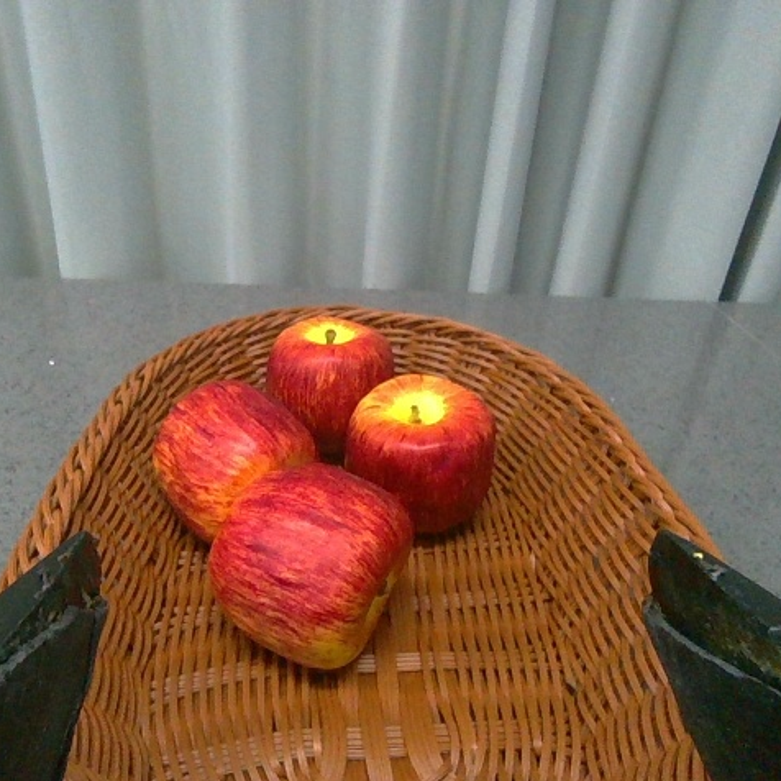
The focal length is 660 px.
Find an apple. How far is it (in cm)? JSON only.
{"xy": [310, 548], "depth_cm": 21.7}
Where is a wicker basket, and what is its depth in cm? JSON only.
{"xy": [507, 671], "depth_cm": 24.5}
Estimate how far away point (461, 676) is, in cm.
24.3
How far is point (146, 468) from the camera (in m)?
0.302
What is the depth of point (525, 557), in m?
0.296
